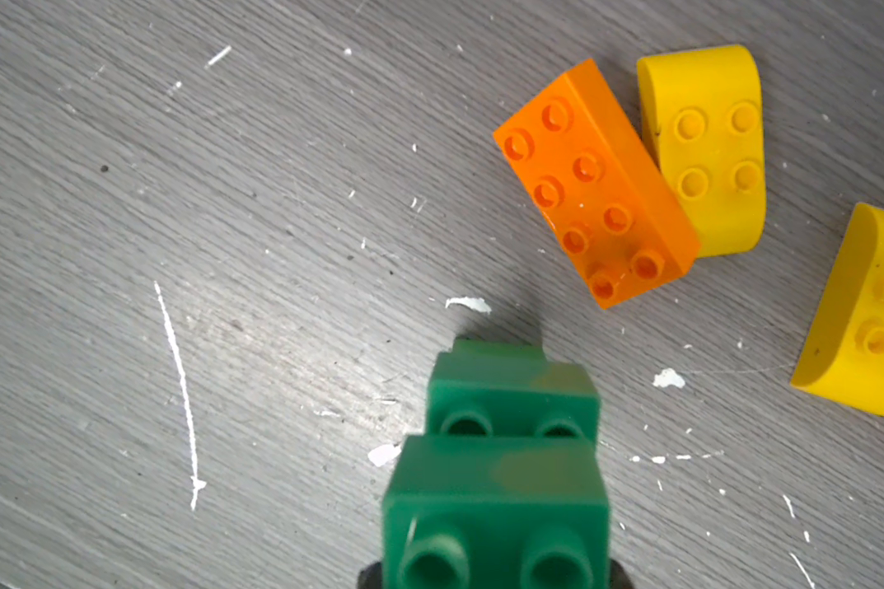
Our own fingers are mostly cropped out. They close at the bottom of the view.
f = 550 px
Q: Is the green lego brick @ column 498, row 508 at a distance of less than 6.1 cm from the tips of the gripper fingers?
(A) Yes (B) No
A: A
